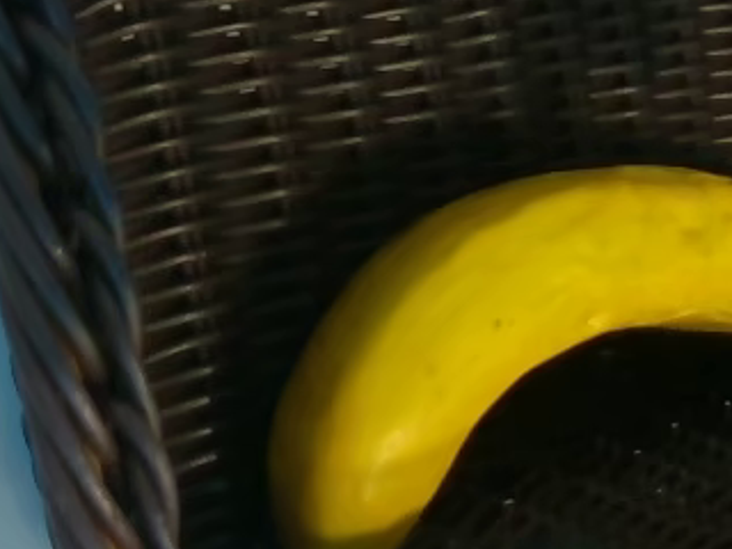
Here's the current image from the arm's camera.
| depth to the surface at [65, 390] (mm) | 112 |
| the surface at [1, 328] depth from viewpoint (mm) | 178 |
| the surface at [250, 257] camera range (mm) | 188 |
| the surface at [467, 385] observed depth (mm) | 176 |
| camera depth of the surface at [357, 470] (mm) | 172 |
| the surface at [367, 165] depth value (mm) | 196 |
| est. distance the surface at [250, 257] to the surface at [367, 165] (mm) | 25 |
